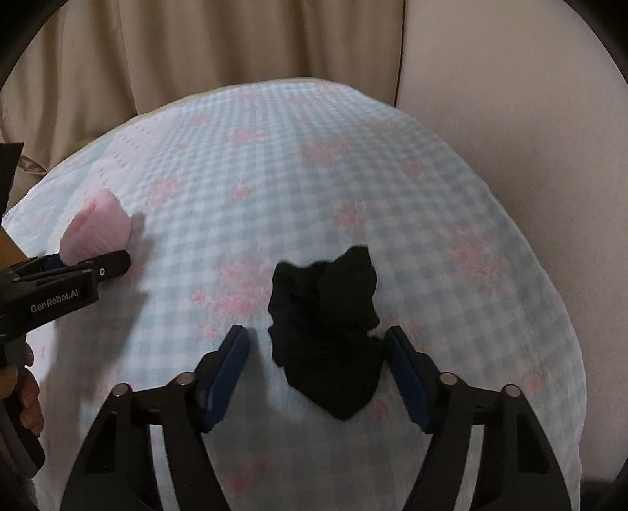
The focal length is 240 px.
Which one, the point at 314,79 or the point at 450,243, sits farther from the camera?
the point at 314,79

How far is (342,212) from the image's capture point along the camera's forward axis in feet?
0.554

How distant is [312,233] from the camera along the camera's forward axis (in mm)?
158

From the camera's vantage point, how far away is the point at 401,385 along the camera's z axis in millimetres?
87

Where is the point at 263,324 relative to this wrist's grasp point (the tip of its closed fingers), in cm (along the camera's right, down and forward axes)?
(-2.8, -0.6, -0.5)

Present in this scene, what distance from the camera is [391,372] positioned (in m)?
0.099

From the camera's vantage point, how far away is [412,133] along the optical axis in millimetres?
240

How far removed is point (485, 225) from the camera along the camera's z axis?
0.156 m

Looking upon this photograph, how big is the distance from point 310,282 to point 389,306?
0.157 ft

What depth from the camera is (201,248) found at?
15.6 centimetres

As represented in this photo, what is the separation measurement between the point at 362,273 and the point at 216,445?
11.3 centimetres

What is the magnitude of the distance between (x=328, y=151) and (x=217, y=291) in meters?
0.168

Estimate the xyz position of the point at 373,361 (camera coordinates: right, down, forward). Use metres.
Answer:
(0.027, 0.043, 0.101)

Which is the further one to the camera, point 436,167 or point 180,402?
point 436,167

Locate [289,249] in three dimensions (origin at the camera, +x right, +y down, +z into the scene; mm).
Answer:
(-15, -12, 152)

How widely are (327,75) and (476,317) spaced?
713 millimetres

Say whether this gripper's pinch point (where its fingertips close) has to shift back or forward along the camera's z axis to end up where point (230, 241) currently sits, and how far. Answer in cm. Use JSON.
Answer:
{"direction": "forward", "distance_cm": 2.8}

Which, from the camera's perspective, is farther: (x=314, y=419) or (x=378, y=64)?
(x=378, y=64)

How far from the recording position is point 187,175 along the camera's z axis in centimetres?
21.1

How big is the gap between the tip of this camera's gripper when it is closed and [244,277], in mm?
54

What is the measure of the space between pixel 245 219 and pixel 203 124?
9.83 inches

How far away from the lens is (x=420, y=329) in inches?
4.66

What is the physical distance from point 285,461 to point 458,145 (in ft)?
1.764

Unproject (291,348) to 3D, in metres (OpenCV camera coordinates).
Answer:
(-0.010, 0.036, 0.103)

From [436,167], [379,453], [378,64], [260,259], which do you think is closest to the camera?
[379,453]

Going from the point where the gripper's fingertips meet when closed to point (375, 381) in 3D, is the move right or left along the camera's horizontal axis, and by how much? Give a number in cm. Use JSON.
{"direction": "right", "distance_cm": 2.7}

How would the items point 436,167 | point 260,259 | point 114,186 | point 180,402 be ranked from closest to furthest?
point 180,402 < point 260,259 < point 436,167 < point 114,186
